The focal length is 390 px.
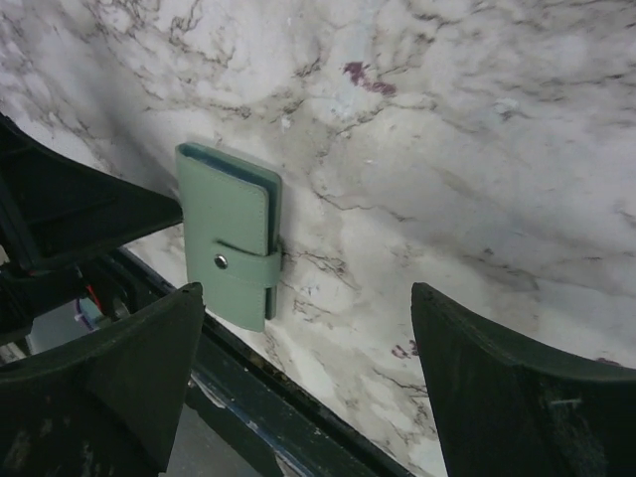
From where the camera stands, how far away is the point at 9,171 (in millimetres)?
206

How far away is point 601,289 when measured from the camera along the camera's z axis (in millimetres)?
139

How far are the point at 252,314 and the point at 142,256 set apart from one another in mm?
154

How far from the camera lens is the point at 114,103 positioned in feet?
0.900

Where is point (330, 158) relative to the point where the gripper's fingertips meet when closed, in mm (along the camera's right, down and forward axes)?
(10, -59, 36)

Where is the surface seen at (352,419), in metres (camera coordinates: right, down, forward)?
(0.020, 0.118, 0.255)

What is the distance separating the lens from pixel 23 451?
6.2 centimetres

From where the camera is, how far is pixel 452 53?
0.450 feet

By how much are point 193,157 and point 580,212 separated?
0.188 m

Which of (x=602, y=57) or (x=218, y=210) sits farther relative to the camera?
(x=218, y=210)

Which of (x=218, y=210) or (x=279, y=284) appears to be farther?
(x=279, y=284)

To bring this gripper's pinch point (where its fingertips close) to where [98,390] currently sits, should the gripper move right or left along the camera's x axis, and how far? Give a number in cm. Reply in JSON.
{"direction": "left", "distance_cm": 4.1}

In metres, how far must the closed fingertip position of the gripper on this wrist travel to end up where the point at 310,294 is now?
0.083

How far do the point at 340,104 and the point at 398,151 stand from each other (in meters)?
0.034

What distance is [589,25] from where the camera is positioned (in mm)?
113

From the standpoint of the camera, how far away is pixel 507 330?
9.6 centimetres

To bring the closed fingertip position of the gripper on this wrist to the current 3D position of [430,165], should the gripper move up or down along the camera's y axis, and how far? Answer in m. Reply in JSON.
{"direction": "up", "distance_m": 0.050}

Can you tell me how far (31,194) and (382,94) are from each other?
0.631ft

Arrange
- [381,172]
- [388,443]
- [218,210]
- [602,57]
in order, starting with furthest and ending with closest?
1. [388,443]
2. [218,210]
3. [381,172]
4. [602,57]

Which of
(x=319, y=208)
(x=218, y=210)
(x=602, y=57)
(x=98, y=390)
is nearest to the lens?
(x=98, y=390)

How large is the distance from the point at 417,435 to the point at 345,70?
200 millimetres

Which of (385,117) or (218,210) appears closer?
(385,117)

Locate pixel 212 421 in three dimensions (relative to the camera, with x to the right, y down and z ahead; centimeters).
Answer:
(-10.9, 18.0, 38.6)

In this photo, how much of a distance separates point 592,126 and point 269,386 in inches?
10.65

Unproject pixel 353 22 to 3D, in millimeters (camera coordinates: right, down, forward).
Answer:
(13, -87, 153)

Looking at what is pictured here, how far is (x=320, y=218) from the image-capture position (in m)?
0.203

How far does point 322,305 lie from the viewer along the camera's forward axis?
229 millimetres
